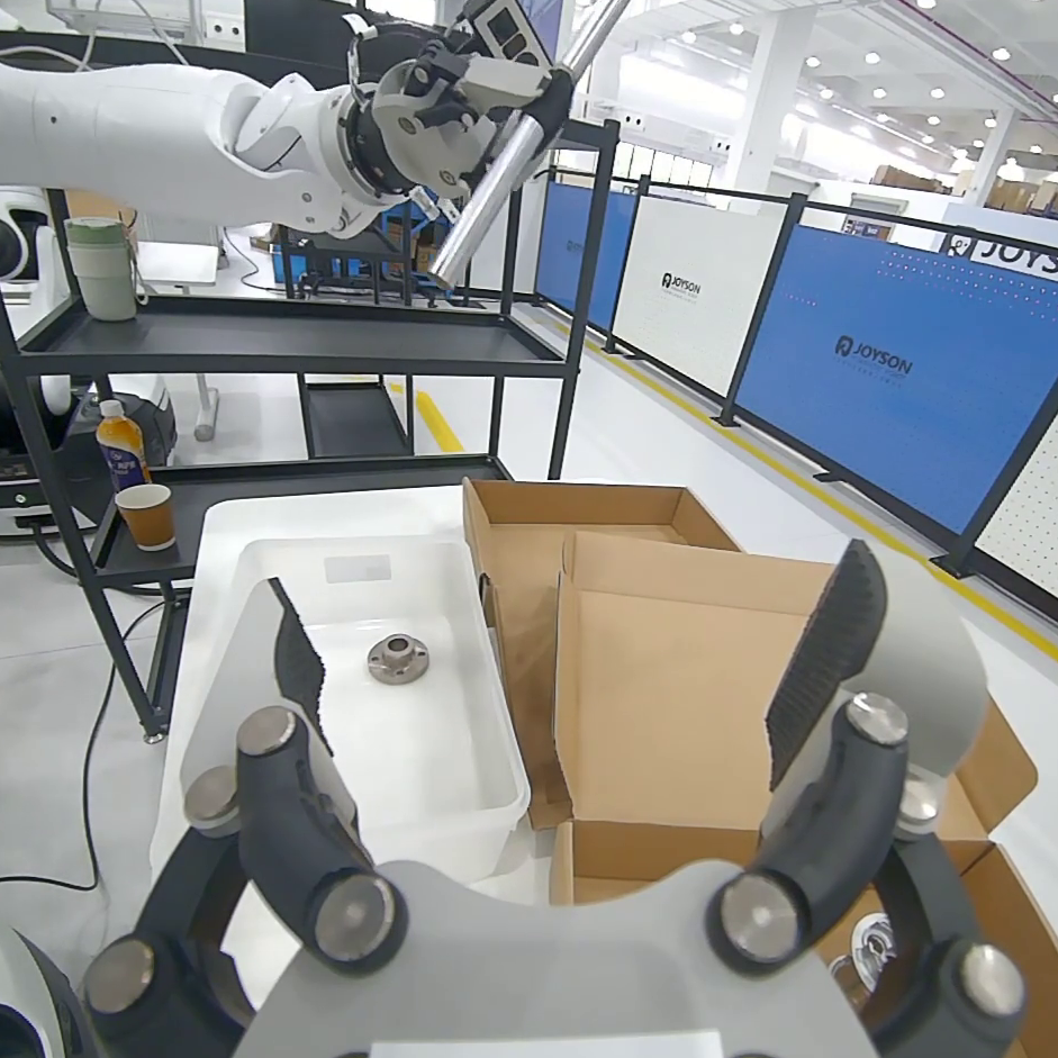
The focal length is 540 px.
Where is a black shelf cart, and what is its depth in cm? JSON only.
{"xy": [295, 333], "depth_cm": 90.2}
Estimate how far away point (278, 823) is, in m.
0.065
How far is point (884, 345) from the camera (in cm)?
217.5
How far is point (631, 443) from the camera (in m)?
2.522
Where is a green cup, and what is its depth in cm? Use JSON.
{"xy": [100, 265], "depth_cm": 81.5}
